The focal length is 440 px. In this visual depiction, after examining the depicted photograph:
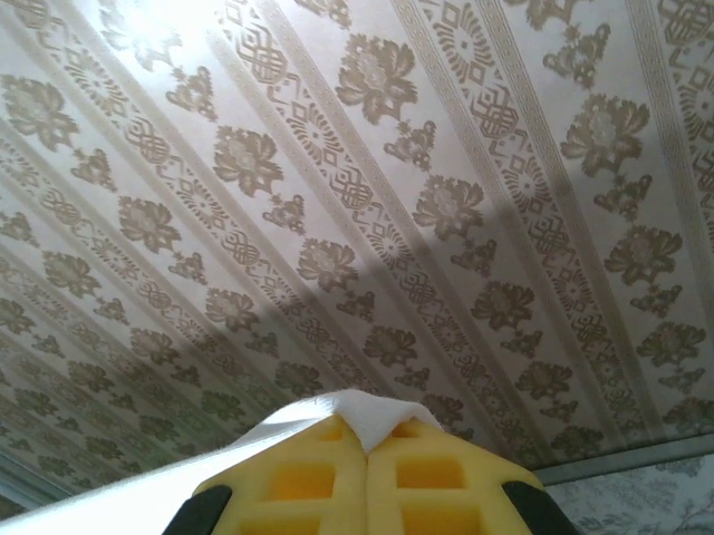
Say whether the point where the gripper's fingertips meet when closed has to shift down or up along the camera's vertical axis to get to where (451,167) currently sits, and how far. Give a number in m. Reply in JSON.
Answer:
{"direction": "up", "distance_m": 0.124}

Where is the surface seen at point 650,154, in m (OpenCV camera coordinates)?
(0.246, -0.095, 0.364)

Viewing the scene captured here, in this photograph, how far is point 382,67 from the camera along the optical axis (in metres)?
0.346

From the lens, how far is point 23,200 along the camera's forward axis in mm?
456

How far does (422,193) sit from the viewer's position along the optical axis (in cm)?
40.6

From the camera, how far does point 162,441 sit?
70.8 cm

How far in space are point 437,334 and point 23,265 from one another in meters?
0.496

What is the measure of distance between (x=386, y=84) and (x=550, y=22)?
128mm

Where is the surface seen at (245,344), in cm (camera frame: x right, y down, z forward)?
(-14.5, 9.8, 55.1)

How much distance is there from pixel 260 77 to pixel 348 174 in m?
0.110

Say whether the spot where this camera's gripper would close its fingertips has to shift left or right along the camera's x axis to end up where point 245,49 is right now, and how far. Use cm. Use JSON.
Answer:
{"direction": "left", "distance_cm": 9.3}

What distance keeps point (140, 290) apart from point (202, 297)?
77 millimetres

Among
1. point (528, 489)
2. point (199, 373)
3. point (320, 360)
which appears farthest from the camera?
point (199, 373)

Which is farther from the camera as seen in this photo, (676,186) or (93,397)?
(93,397)

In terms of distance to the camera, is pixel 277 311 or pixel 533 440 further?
pixel 533 440

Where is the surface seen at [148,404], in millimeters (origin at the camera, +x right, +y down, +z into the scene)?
(-318, 206, 651)

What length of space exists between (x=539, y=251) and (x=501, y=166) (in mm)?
100

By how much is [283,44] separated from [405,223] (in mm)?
190

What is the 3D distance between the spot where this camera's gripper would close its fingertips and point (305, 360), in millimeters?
476

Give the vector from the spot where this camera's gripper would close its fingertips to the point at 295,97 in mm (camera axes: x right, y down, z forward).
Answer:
(-56, -179, 273)

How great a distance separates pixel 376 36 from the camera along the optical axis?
1.094 ft

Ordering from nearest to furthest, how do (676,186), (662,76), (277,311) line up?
(662,76) < (676,186) < (277,311)

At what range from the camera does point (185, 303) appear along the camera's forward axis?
52.1 centimetres

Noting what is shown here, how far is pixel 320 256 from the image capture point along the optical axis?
0.460 meters

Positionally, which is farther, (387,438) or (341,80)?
(341,80)

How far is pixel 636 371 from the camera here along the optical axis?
507mm

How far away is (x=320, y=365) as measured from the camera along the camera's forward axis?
558 millimetres
